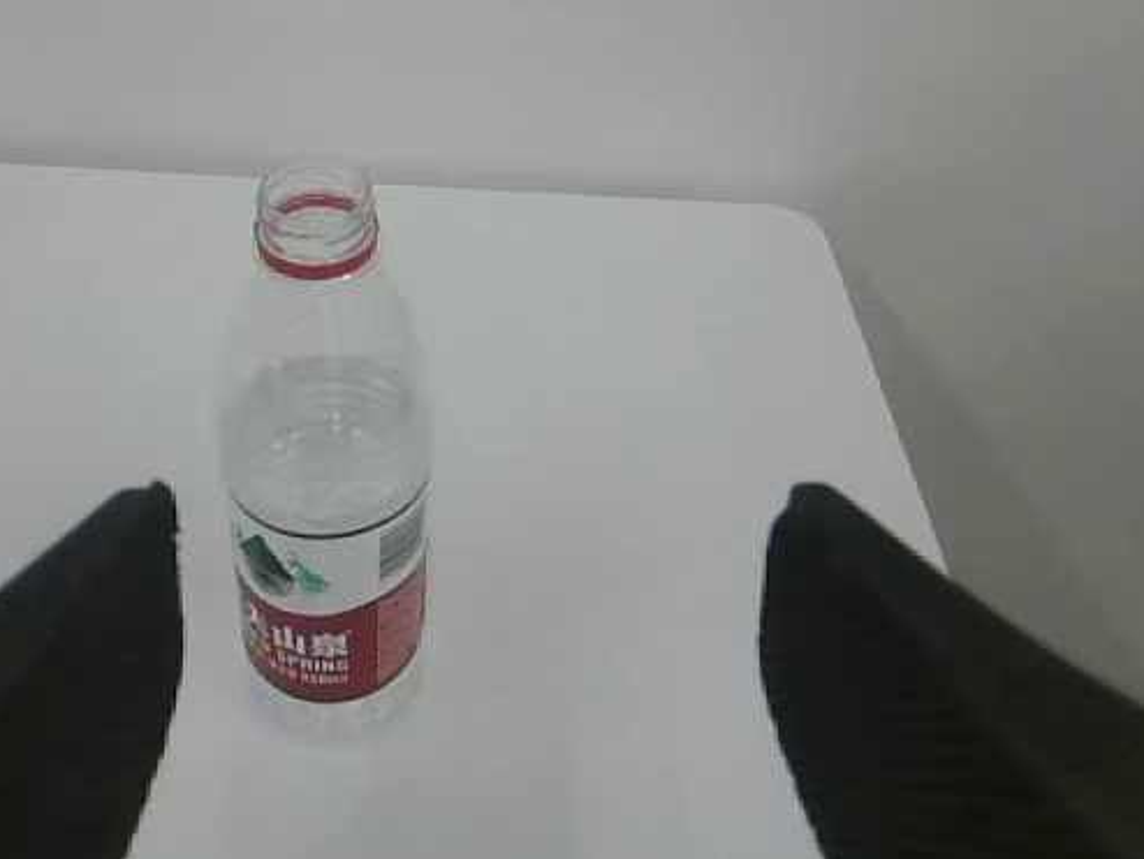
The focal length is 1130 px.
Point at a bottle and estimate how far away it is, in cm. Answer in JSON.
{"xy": [325, 415], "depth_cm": 30.9}
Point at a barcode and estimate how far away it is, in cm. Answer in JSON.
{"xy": [404, 540], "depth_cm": 34.3}
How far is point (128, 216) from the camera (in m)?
0.62
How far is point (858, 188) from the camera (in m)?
0.67
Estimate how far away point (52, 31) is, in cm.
62.1
